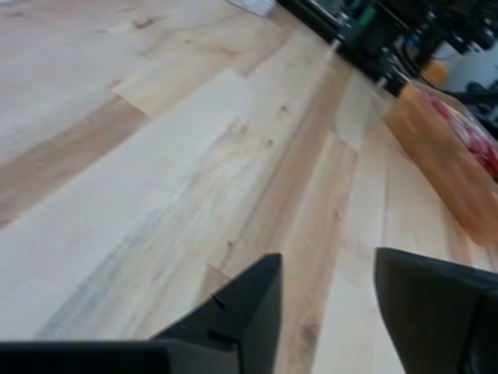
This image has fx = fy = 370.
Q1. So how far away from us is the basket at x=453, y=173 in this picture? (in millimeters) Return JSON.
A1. {"estimate_mm": 500}

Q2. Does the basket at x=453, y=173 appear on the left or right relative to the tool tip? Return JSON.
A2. {"estimate": "right"}

